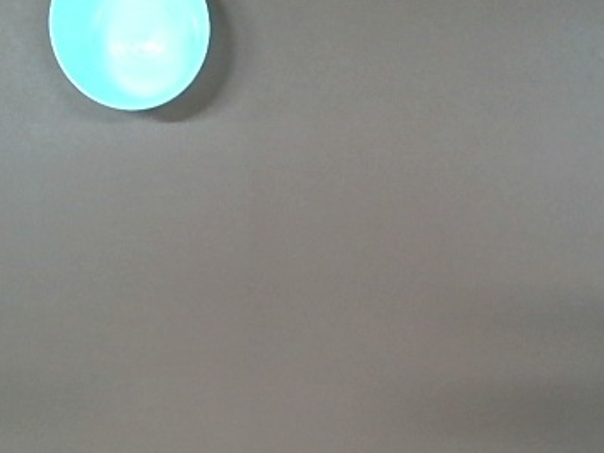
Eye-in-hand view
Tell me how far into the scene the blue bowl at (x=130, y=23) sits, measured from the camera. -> 542 mm
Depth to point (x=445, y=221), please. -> 548 mm
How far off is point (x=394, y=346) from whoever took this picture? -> 556 mm
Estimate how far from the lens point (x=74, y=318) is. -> 568 mm
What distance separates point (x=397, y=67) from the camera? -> 539 mm
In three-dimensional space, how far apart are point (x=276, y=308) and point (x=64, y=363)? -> 192 mm
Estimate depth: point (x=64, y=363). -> 572 mm
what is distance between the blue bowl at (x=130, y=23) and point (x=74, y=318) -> 249 mm
